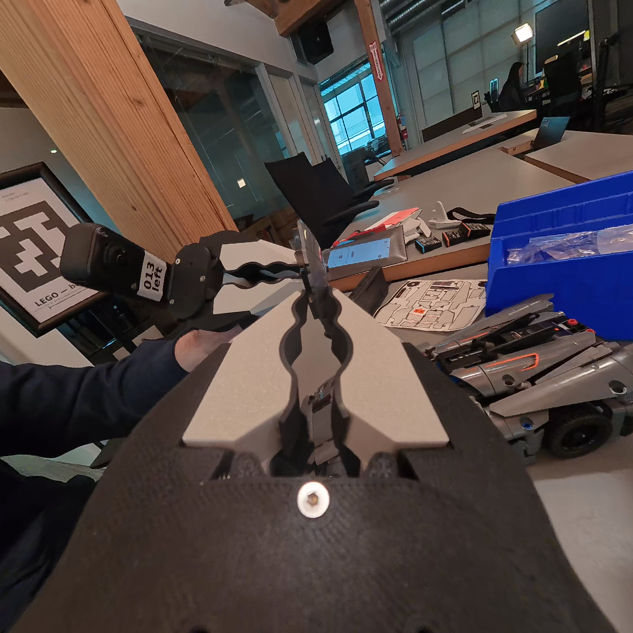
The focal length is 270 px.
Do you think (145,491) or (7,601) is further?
(7,601)

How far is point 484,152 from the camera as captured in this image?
47.34 inches

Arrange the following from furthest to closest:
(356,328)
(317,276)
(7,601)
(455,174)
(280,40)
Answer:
(280,40) > (455,174) > (7,601) > (317,276) > (356,328)

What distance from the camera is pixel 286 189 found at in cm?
116.9

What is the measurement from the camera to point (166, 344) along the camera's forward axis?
368 mm

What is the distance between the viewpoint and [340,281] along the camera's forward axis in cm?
60.2

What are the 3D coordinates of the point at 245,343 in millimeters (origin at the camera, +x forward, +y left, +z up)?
(93, 25, -9)

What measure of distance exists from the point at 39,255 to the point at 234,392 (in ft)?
2.675

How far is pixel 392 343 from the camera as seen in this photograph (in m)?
0.094

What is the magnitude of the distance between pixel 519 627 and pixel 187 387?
0.080 m

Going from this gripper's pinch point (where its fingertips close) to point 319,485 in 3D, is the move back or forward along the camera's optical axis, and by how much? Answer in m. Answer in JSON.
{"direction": "back", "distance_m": 0.101}

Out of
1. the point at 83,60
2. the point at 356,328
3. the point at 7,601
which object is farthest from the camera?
the point at 83,60

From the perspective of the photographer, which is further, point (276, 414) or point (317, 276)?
point (317, 276)

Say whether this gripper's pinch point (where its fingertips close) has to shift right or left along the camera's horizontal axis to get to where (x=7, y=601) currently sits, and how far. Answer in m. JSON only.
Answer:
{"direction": "left", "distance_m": 0.299}

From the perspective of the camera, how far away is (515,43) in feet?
14.934

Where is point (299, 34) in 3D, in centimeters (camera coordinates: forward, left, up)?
(456.3, 29.7, 485.1)

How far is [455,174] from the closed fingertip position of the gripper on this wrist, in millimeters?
1190

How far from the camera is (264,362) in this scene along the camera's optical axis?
0.085 m

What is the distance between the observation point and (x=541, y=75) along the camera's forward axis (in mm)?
4253

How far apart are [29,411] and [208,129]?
148.31 inches

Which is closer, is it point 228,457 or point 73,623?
point 73,623

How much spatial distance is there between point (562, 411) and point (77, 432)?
53.7 cm

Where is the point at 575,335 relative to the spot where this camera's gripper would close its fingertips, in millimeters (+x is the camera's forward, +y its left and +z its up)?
(56, -203, -30)

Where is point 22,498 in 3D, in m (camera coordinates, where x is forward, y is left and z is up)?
(0.311, 0.344, -0.213)

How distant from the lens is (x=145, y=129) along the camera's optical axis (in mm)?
509

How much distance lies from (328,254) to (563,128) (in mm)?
883

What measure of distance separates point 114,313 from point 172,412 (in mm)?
3367
